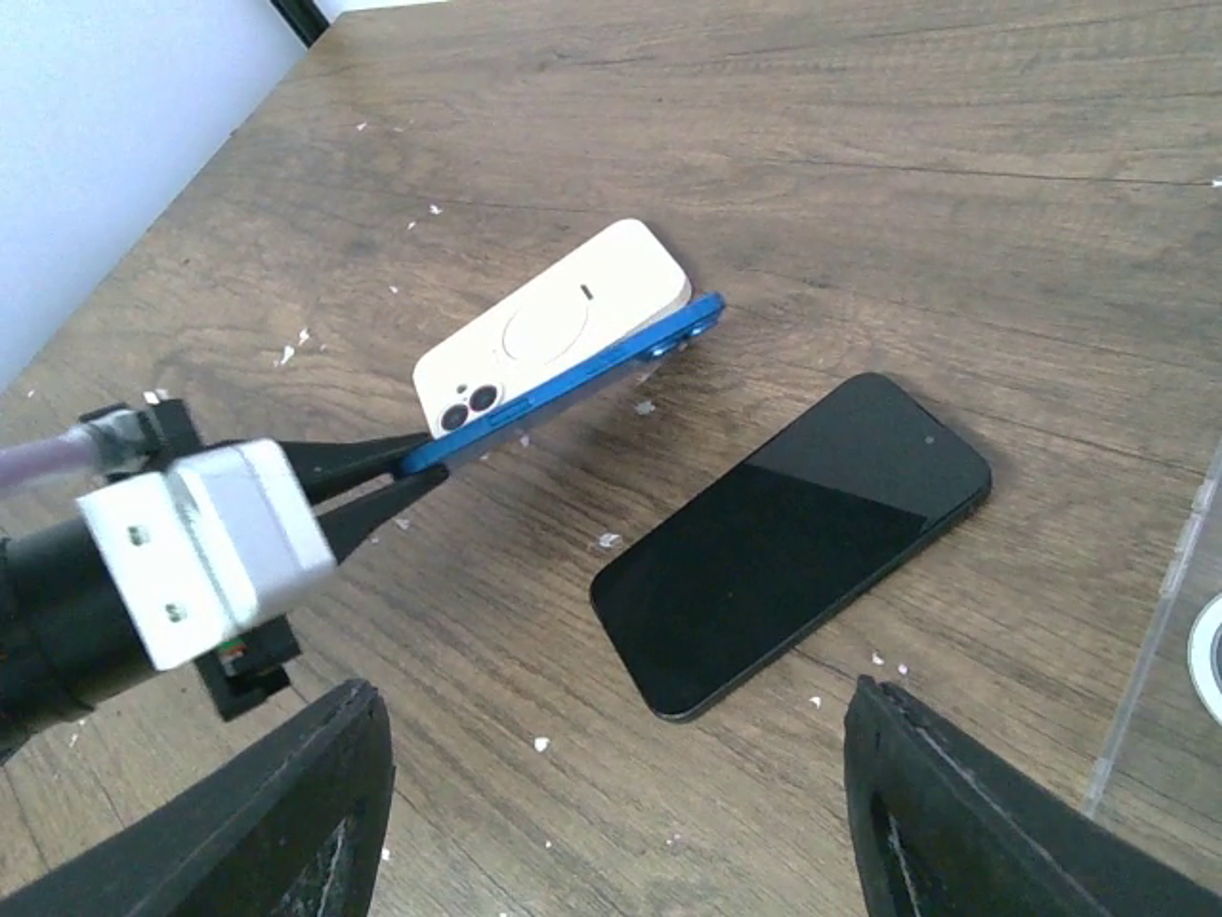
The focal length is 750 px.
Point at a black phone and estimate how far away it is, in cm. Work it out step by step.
Position in the image: (863, 478)
Endpoints: (622, 661), (939, 422)
Size in pixels = sqrt((939 - 622)**2 + (661 - 422)**2) = 397 px
Real size ~ 14.7 cm
Distance = focal length * real size / size in pixels = 750 * 14.7 / 397 = 27.8 cm
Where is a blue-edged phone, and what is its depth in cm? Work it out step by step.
Position in the image: (646, 344)
Endpoints: (408, 473), (722, 306)
Size in pixels = sqrt((722 - 408)**2 + (473 - 306)**2) = 356 px
Real size ~ 14.7 cm
Distance = focal length * real size / size in pixels = 750 * 14.7 / 356 = 31.0 cm
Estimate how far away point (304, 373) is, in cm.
48.0
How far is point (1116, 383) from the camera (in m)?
0.262
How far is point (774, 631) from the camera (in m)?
0.261
